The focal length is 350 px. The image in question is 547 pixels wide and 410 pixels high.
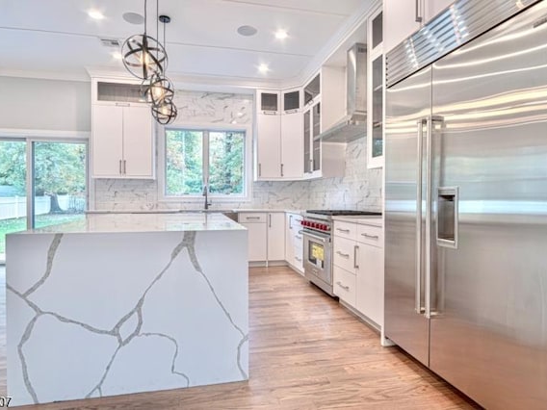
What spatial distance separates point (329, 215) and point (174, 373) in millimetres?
2263

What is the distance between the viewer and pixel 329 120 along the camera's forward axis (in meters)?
4.55

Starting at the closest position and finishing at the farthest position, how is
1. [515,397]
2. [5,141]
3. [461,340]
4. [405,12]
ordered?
[515,397] → [461,340] → [405,12] → [5,141]

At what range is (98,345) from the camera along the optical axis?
1.90 meters

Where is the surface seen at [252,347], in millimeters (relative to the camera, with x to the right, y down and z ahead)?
(-152, 1047, 2557)

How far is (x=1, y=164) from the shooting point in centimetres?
530

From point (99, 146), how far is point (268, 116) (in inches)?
101

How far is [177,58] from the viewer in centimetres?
466

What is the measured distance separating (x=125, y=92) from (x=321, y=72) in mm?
2900

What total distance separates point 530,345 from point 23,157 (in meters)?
6.38

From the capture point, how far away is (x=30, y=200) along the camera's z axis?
5.26m

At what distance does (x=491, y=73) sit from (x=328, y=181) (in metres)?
3.64

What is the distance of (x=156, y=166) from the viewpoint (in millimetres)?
5588

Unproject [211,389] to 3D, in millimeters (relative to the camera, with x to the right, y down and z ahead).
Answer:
(-357, 1060, 2003)

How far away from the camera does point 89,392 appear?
189cm

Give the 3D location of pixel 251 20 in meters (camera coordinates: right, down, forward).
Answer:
(-0.23, -1.95, 3.68)

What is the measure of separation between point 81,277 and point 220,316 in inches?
31.1

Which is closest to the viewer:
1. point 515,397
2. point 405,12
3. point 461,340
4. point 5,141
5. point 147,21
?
point 515,397

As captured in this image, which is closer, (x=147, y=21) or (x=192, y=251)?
(x=192, y=251)

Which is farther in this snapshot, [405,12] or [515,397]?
[405,12]

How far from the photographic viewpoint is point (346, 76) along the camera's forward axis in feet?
14.7

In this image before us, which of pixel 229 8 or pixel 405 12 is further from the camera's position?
pixel 229 8

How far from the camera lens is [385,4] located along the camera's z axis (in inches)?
103
